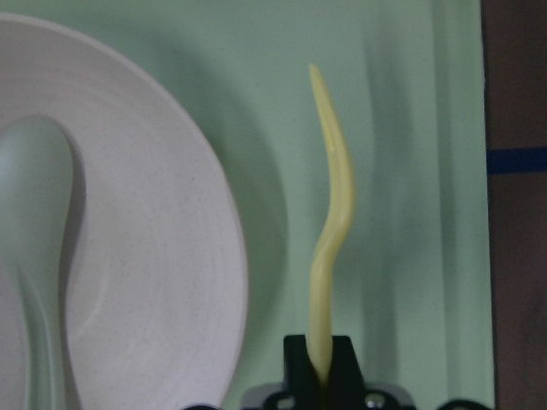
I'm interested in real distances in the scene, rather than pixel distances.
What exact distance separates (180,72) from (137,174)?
4.6cm

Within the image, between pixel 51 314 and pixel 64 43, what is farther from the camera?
pixel 51 314

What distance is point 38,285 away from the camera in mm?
197

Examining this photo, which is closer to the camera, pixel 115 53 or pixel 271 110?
pixel 115 53

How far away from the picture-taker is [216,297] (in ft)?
0.629

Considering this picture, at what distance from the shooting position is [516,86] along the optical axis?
0.184 meters

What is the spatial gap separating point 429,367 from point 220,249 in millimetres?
101

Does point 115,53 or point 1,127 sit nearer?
point 115,53

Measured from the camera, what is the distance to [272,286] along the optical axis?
193 millimetres

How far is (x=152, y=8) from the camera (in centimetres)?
18.9

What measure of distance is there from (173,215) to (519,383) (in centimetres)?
16.2

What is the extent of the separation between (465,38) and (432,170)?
0.055 metres

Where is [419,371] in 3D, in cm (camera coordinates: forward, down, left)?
(19.2, 7.0, -6.1)

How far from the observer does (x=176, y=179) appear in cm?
19.1

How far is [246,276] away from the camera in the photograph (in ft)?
0.600

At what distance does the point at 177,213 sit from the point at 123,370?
0.236 feet

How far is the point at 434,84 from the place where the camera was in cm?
18.5

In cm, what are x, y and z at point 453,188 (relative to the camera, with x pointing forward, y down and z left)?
(18.5, -0.7, -7.3)

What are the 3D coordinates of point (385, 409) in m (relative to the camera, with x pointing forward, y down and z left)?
(0.110, 0.049, -0.027)

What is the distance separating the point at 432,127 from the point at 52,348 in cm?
18.4

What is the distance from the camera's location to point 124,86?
177 millimetres
